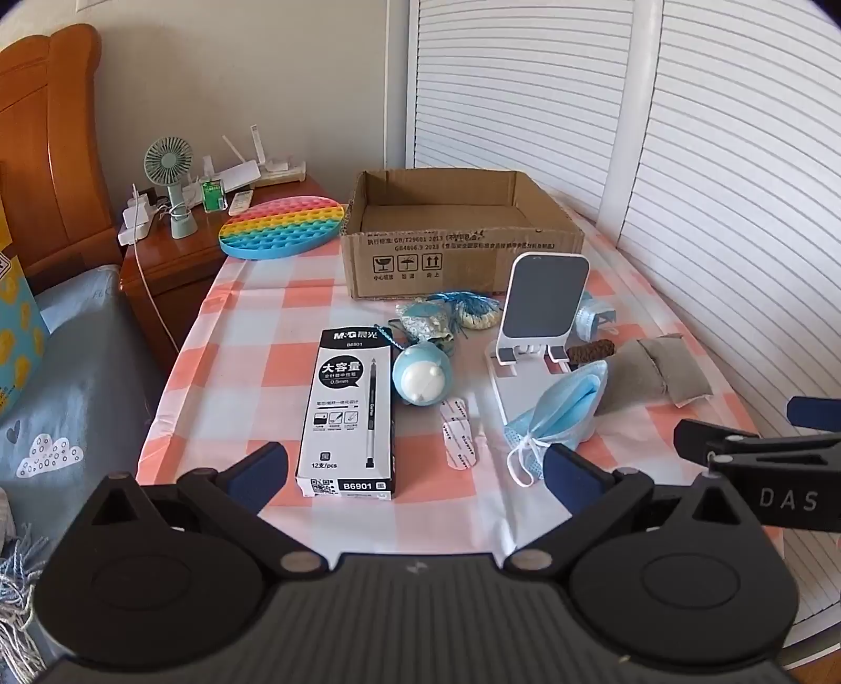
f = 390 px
[request] How broad is the pen box located at column 347, row 411? A rough figure will do.
[reply] 0.07 meters
[request] Tell me the distance from the viewpoint to the cardboard box located at column 458, row 248. A rough figure will do.
[reply] 0.38 meters
[request] Please compare the pen box located at column 347, row 411 and the checked tablecloth located at column 253, row 337 and say which is nearer to the camera.
[reply] The pen box
[request] What is the direct line distance between the pen box located at column 347, row 411 and the cardboard box located at column 458, row 248? A rough figure will do.
[reply] 0.20 meters
